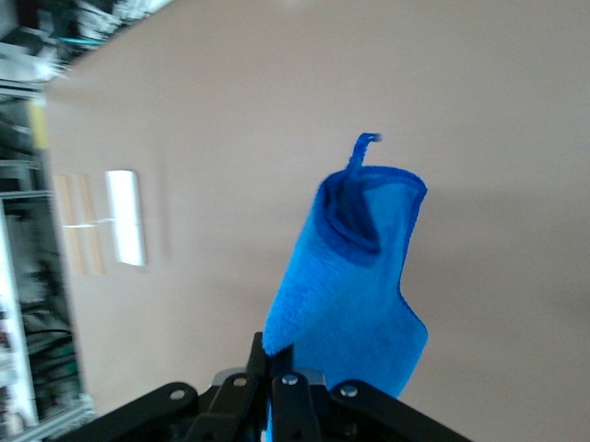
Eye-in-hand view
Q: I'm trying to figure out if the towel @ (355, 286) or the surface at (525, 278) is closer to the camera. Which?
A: The towel @ (355, 286)
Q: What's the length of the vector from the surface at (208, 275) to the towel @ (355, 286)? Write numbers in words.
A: Six hundred twenty-seven millimetres
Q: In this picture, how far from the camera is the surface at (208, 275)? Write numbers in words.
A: Seven hundred thirty-one millimetres
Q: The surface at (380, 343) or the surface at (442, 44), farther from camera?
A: The surface at (442, 44)
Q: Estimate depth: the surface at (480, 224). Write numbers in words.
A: Three hundred ninety millimetres
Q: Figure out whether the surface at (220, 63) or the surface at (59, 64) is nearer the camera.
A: The surface at (220, 63)
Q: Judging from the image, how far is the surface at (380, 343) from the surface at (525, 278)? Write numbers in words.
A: Three hundred two millimetres
